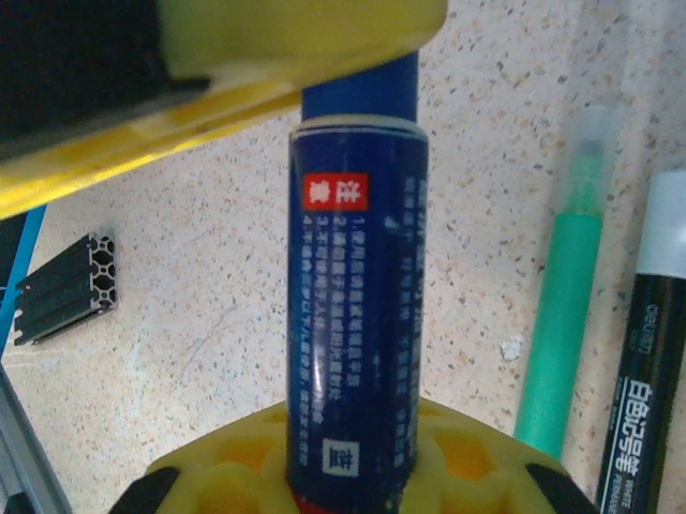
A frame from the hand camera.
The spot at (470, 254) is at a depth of 16.8 cm.
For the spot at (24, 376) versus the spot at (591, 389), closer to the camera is the spot at (591, 389).
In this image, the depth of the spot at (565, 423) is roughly 13.7 cm.
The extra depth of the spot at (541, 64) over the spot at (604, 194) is 2.4 cm.
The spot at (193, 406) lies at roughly 25.8 cm from the camera.
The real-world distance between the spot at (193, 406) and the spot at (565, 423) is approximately 20.9 cm.
